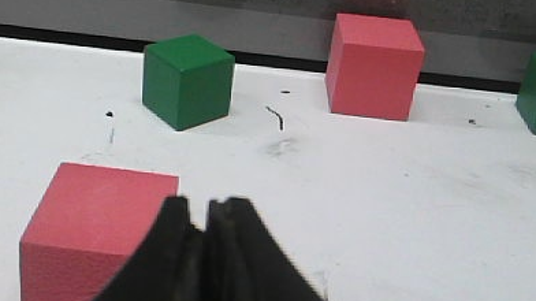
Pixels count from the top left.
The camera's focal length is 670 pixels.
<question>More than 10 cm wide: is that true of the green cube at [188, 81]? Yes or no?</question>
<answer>No</answer>
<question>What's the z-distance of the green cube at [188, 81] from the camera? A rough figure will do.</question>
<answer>Close to 46 cm.</answer>
